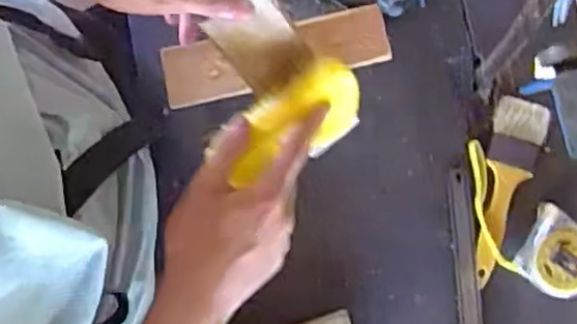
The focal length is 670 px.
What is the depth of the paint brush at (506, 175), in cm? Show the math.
Edge pixels: (534, 102), (478, 285)
Real span across the view ≈ 18.1 cm
Span in the image = √((534 - 478)² + (285 - 102)²) = 191 px
Distance from the camera = focal length × real span / span in the image = 670 × 18.1 / 191 = 63.5 cm
